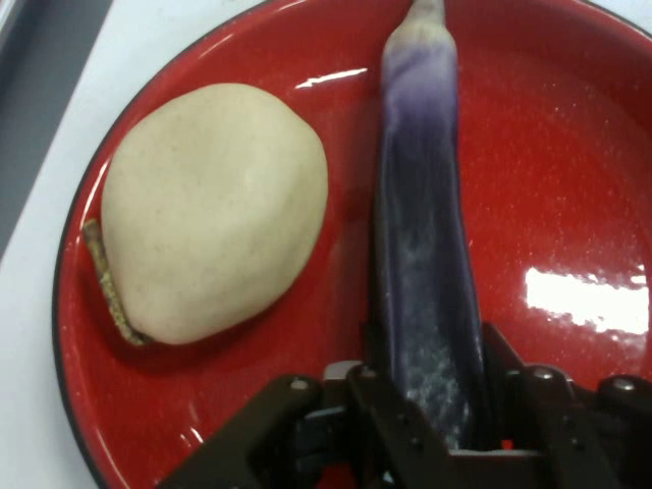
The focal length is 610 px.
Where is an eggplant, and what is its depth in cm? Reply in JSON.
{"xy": [424, 246], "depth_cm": 18.8}
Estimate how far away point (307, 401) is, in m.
0.13
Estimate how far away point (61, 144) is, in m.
0.28
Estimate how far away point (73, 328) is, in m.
0.20
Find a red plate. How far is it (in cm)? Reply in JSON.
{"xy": [569, 182], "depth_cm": 24.0}
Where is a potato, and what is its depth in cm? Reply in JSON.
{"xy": [209, 210], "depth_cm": 18.3}
